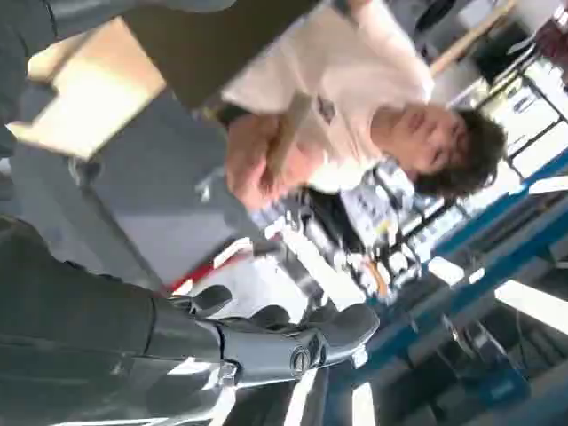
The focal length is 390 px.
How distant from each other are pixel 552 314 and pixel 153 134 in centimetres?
301.3

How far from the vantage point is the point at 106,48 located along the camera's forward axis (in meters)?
0.541

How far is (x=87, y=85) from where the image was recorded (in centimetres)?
57.7

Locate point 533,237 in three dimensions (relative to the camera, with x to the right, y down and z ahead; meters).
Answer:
(2.515, 0.247, 3.904)

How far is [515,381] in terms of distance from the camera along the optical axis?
6.576 feet

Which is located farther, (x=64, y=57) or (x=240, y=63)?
(x=64, y=57)

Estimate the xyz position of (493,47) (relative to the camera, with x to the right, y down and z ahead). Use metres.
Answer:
(1.505, -1.195, 2.794)

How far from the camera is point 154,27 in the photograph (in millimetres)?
380

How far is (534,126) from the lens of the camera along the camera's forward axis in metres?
4.822

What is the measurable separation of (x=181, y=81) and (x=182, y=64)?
0.060ft

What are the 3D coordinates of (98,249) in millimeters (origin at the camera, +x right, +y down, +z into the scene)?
(-788, 156, 1597)

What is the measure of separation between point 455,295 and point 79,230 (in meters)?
3.713

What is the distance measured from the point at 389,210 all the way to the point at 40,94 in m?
1.980

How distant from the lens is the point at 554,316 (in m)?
2.667

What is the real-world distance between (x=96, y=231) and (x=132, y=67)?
119.2 cm

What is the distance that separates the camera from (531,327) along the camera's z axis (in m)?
3.089

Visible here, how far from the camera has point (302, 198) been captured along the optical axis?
2.197 metres

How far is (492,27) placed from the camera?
9.061 feet

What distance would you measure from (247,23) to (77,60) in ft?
1.033
